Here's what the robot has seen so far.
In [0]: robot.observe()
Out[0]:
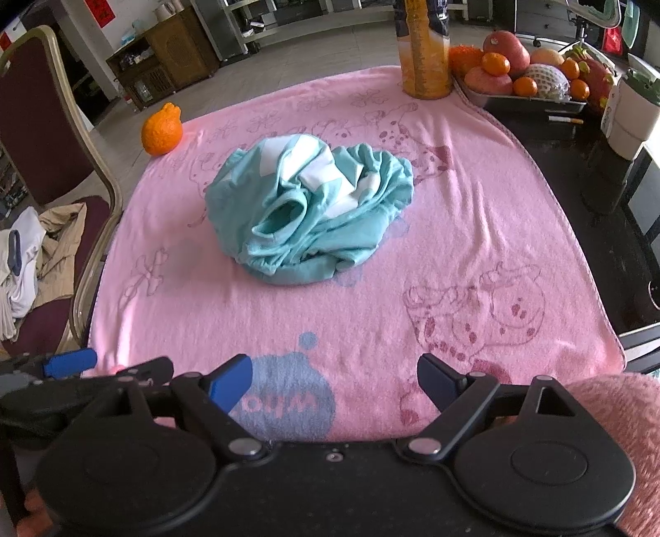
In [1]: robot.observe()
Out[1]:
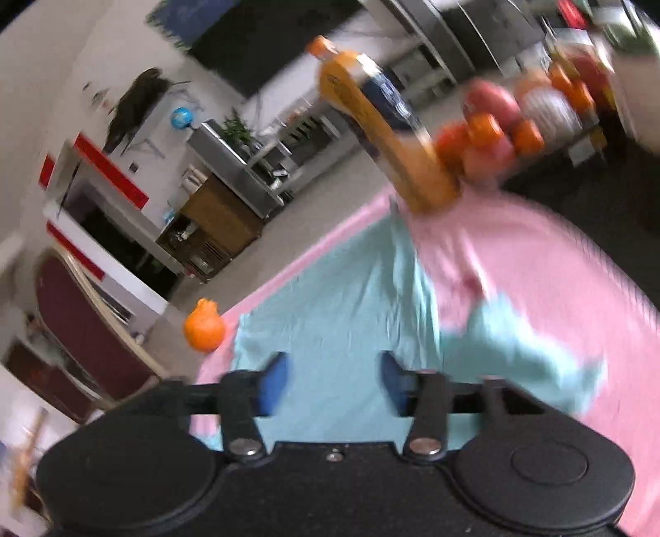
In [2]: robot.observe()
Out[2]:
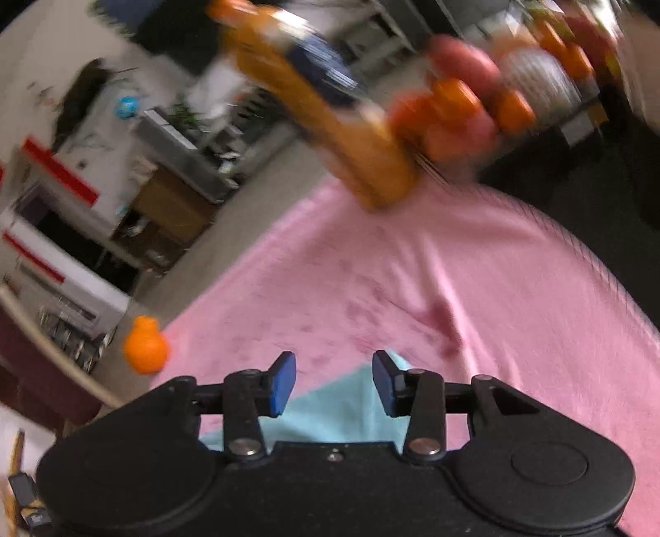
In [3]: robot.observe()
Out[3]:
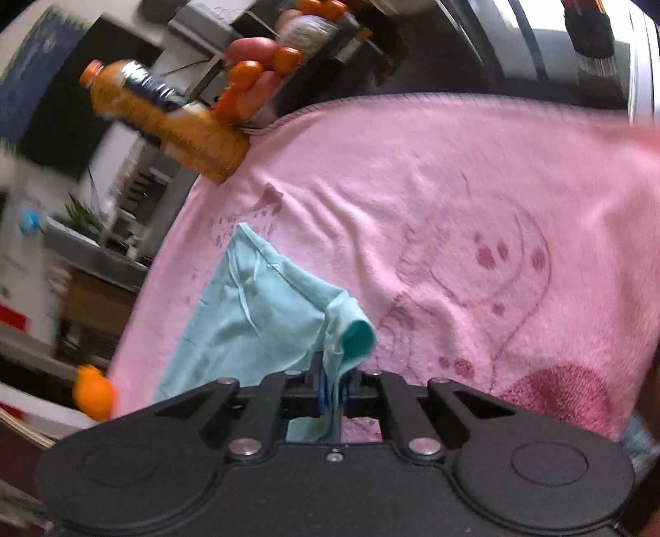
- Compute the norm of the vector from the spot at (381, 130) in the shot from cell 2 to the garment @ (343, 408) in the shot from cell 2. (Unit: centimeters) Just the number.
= 26.1
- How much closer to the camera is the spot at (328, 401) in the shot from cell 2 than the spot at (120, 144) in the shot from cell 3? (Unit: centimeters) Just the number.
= 138.5
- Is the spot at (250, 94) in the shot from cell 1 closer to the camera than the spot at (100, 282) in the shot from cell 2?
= Yes.
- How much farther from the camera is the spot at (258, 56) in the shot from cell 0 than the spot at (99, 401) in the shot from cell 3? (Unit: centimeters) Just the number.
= 132.7
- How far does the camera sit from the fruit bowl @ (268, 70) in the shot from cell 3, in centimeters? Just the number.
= 32.8
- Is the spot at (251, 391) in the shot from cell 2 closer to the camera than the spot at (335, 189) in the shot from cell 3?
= Yes.
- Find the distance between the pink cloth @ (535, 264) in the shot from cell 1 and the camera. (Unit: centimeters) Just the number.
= 26.0
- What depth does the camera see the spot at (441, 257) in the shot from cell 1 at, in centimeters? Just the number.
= 36.0
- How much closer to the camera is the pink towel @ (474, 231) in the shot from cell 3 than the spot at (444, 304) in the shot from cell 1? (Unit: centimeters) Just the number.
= 17.7
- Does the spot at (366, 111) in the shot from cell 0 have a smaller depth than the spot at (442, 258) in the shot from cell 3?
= No.
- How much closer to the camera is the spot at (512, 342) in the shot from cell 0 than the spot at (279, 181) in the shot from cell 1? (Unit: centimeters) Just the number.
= 205.1
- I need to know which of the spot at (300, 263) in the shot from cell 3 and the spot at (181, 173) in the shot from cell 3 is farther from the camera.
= spot at (181, 173) in the shot from cell 3
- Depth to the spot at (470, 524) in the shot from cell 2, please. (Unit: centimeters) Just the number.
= 3.5
